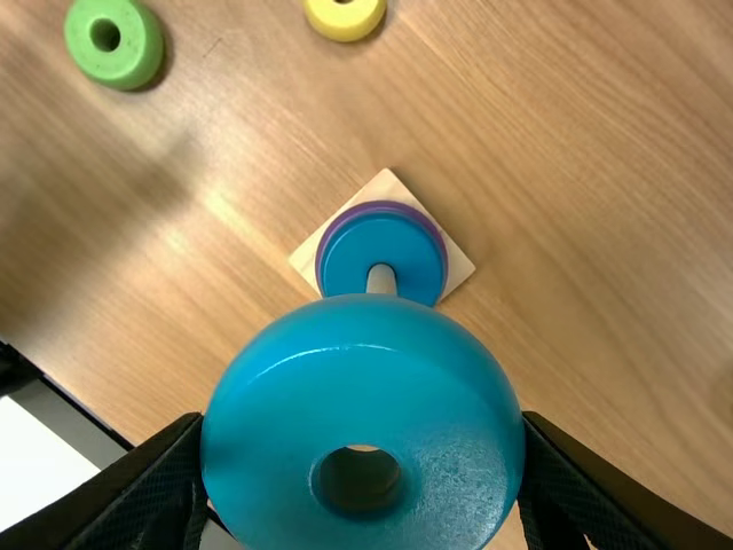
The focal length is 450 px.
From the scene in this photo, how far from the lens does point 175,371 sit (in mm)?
314

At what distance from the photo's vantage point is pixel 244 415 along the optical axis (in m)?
0.078

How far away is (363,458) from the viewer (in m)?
0.094

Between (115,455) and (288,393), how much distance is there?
0.355 metres

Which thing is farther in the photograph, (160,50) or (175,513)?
(160,50)

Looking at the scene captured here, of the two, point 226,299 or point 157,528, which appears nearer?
point 157,528

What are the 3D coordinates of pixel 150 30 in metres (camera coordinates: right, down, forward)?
(-0.120, -0.143, 0.254)

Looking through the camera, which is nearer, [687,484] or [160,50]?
[160,50]

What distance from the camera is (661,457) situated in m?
0.318

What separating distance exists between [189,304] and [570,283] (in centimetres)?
25.7

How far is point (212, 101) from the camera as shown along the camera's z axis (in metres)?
0.276

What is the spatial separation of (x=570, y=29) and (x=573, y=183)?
0.297 ft

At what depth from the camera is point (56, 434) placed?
33.6 centimetres

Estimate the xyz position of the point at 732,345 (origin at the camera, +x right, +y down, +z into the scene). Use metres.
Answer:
(0.254, 0.046, 0.299)

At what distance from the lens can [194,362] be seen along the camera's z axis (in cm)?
31.2

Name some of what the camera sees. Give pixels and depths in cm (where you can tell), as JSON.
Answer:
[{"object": "peg", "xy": [381, 280], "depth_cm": 21.2}, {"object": "light blue ring", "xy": [368, 384]}]

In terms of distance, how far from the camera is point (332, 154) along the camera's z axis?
28.0 centimetres

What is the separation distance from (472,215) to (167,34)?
0.719ft
